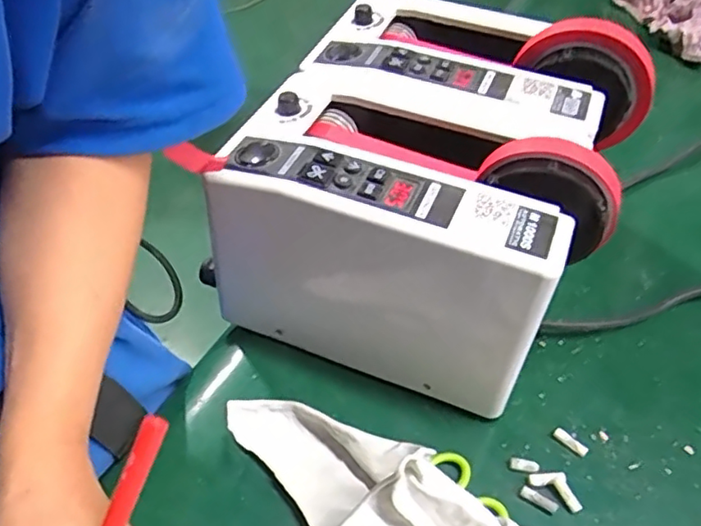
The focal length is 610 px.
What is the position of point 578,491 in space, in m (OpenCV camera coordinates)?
(0.141, 0.141, 0.375)

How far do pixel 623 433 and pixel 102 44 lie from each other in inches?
14.91

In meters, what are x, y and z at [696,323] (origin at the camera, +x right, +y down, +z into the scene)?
(0.266, 0.047, 0.471)

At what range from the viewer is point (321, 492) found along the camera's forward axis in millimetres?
370

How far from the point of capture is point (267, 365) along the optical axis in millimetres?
431

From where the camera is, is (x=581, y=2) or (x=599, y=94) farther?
(x=581, y=2)

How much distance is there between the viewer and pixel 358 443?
37.0 cm

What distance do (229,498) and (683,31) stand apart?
0.718m

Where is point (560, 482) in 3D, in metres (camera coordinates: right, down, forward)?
(0.129, 0.135, 0.372)

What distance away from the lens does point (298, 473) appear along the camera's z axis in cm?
37.9

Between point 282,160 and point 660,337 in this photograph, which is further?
point 660,337

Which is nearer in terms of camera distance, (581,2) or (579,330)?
(579,330)

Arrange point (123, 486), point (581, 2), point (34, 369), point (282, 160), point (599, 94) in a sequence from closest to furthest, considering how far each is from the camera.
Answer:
point (123, 486), point (34, 369), point (282, 160), point (599, 94), point (581, 2)

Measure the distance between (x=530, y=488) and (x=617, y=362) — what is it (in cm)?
12.7

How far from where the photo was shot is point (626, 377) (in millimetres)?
435

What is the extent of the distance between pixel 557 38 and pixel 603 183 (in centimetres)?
15.6

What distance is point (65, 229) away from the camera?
0.281 meters

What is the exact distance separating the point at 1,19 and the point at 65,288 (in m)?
0.116

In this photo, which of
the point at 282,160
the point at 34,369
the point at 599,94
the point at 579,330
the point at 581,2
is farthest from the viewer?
the point at 581,2

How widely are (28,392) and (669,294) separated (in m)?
0.433

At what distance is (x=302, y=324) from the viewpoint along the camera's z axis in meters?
0.450

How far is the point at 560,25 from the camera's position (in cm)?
44.3

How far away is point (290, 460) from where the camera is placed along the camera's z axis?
38.3 centimetres
